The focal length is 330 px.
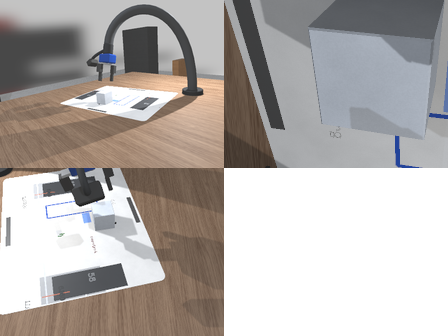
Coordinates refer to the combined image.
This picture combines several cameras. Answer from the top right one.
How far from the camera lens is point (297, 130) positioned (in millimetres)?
245

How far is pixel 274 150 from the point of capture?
0.27m

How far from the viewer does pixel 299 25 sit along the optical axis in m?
0.20

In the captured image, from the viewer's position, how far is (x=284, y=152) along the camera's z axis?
264 mm

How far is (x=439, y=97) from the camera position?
187mm

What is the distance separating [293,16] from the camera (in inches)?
7.62
